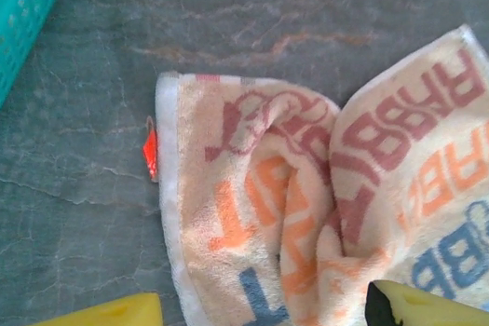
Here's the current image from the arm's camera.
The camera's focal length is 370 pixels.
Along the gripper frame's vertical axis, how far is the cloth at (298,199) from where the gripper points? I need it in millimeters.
49 down

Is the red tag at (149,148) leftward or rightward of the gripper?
left

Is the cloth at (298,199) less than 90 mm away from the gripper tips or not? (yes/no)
No

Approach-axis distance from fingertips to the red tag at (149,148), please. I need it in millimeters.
140

